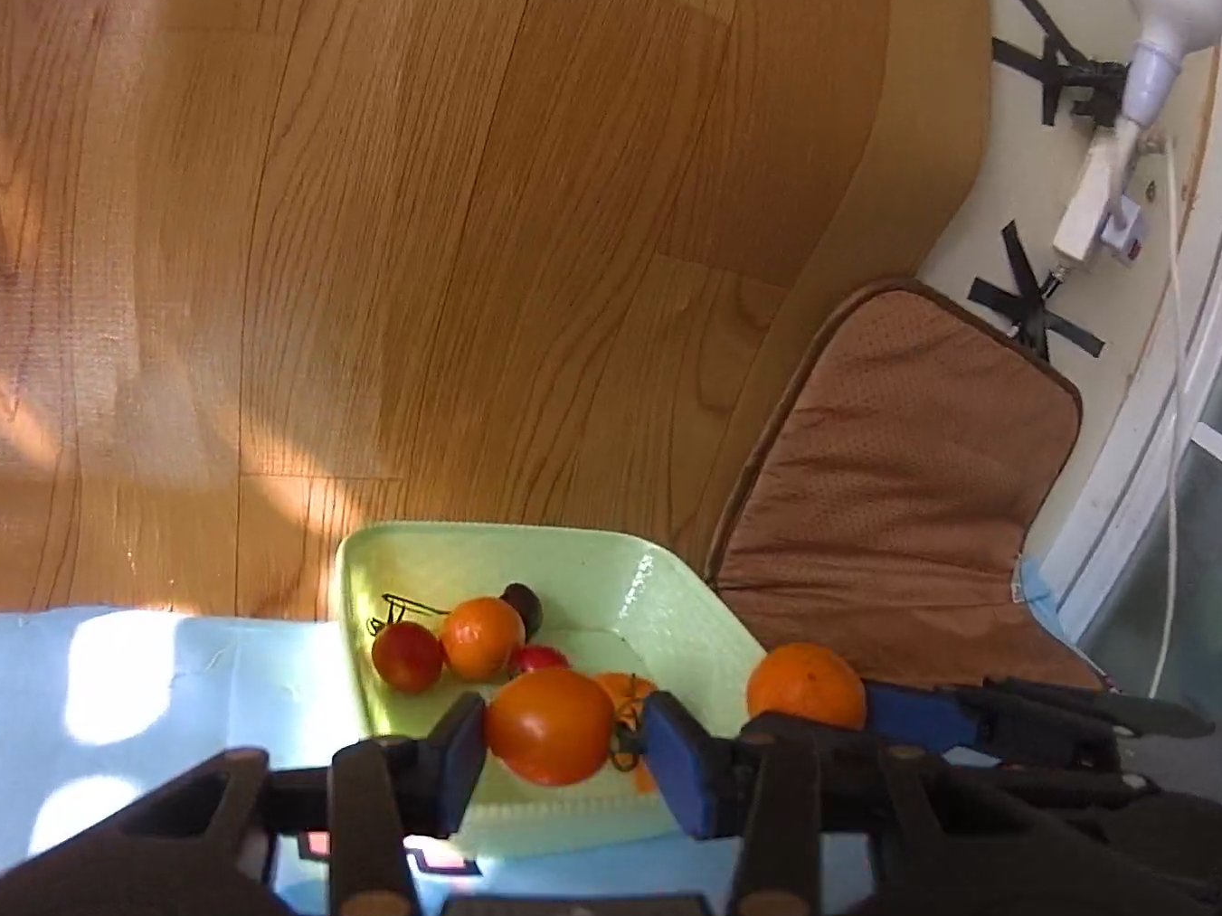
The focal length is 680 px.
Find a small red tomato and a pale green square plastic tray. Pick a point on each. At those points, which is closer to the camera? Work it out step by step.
Small red tomato: at (406, 656), depth ≈ 27.3 cm
Pale green square plastic tray: at (675, 605), depth ≈ 33.8 cm
Comparison: 27.3 < 33.8
Closer to the camera: small red tomato
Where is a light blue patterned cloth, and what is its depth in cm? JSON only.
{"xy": [134, 681], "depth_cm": 23.5}
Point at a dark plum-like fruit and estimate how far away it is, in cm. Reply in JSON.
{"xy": [524, 605], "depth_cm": 32.1}
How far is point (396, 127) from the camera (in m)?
0.227
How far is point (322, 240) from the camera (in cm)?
25.0
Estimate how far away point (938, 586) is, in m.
0.498
